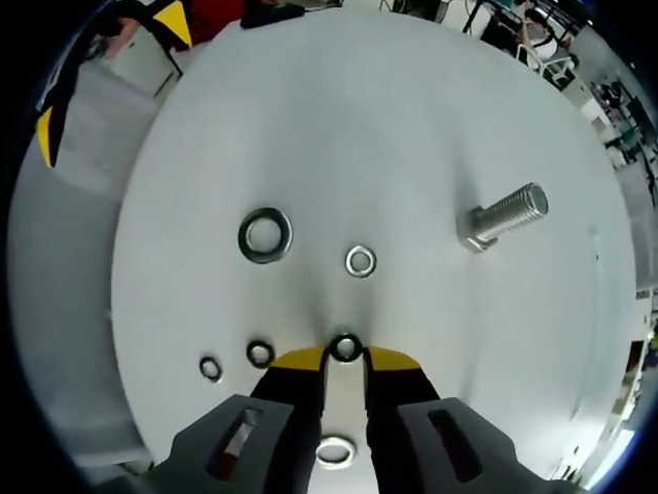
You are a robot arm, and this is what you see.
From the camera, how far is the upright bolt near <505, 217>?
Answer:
approx. 9.2 centimetres
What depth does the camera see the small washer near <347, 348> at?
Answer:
approx. 12.0 centimetres
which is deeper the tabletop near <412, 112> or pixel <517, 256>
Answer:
the tabletop near <412, 112>
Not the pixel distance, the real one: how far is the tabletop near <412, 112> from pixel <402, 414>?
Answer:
approx. 20.6 centimetres
